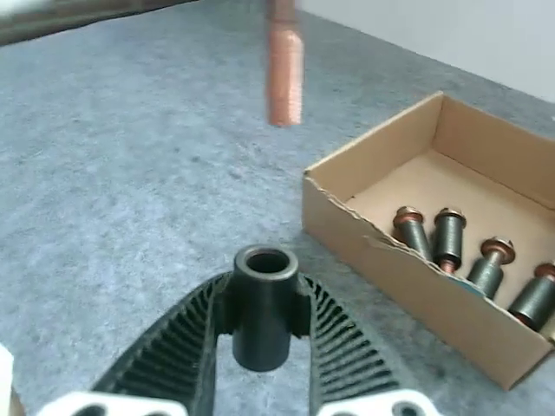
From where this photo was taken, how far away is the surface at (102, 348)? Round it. 0.21 metres
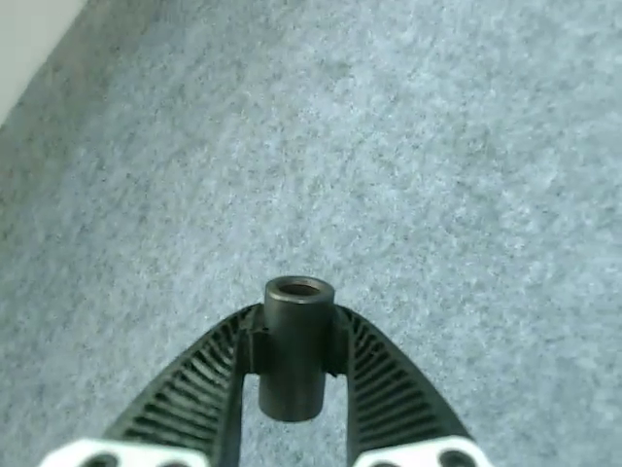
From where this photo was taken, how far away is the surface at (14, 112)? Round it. 0.36 metres
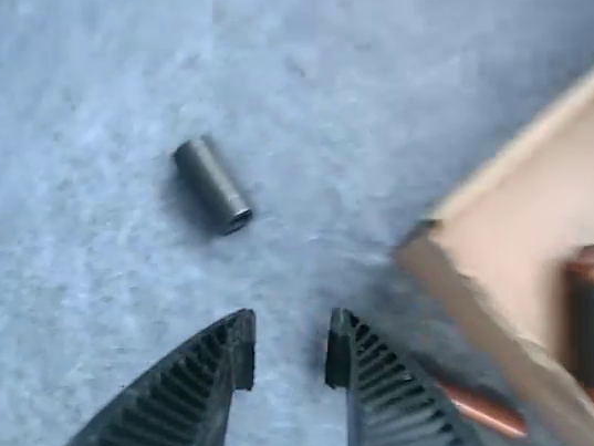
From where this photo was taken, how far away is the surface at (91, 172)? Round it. 0.19 metres
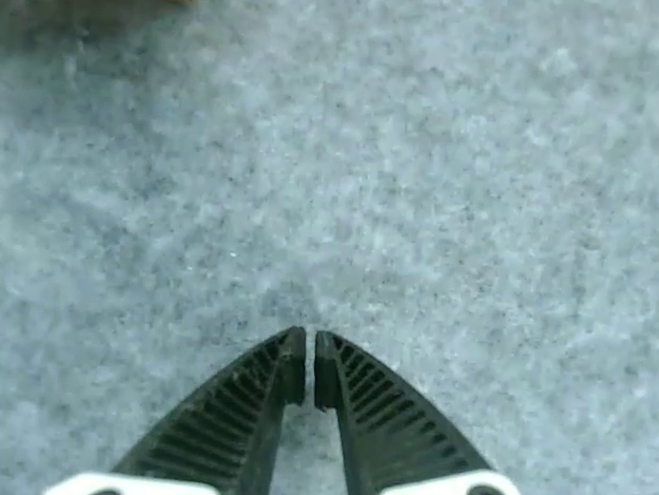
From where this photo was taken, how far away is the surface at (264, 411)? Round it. 0.09 metres
